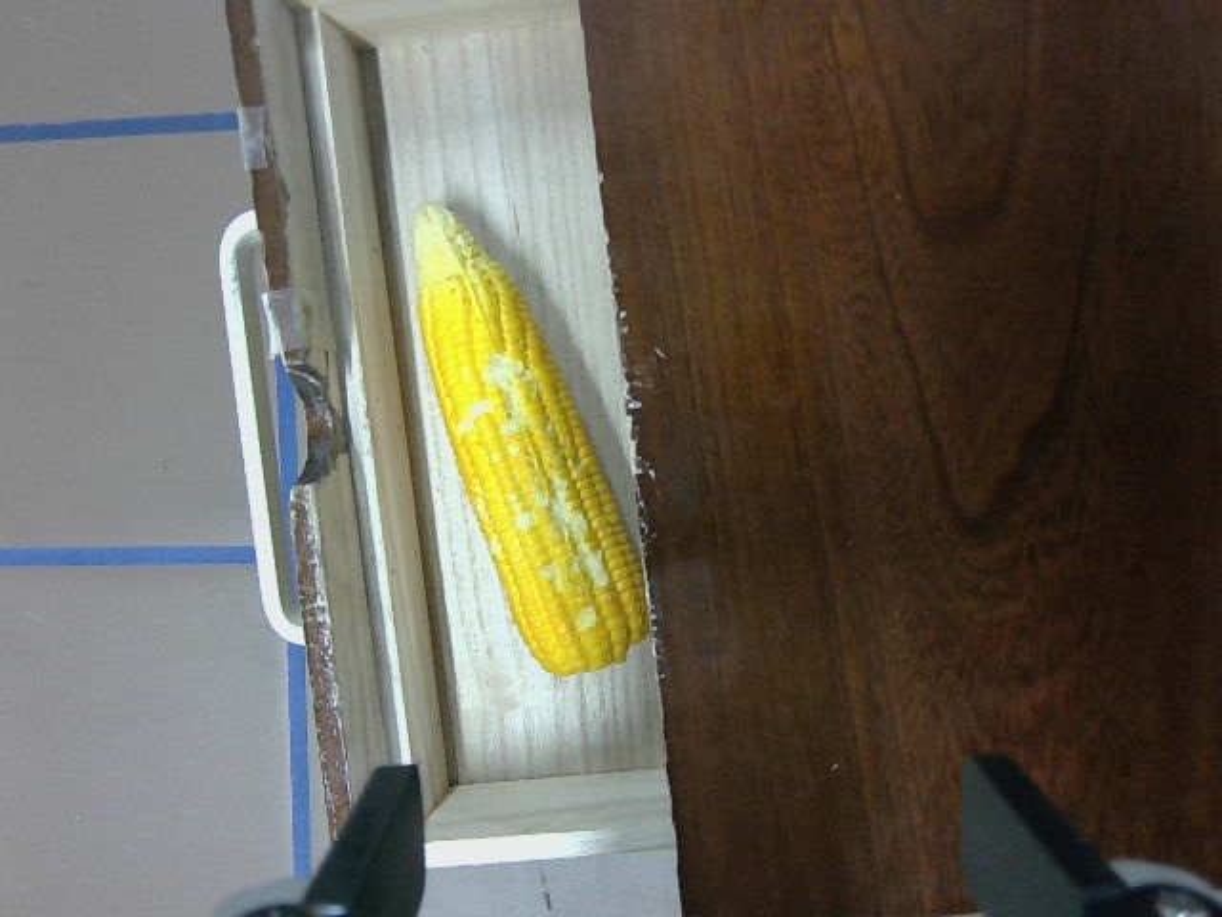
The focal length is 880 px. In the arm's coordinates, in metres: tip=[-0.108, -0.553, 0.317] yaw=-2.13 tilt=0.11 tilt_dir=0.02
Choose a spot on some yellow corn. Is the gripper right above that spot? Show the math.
Yellow corn: pixel (524, 469)
Going straight down, the gripper lands at: (678, 643)
Error right in the picture ≈ -0.055 m
Error up in the picture ≈ 0.053 m
Picture right, in the arm's axes = (cos(yaw), sin(yaw)) = (cos(-2.13), sin(-2.13)) = (-0.531, -0.848)
Picture up, in the arm's axes = (-sin(yaw), cos(yaw)) = (0.848, -0.531)
Move = error right × picture right + error up × picture up = -0.055 × (-0.531, -0.848) + 0.053 × (0.848, -0.531) = (0.074, 0.018) m
New position = tip + move = (-0.108, -0.553) + (0.074, 0.018) = (-0.034, -0.535) m
Distance to move = √(0.074² + 0.018²) = 0.076 m
Lined up (within 0.02 m)? 0.076 ≥ 0.02, so no
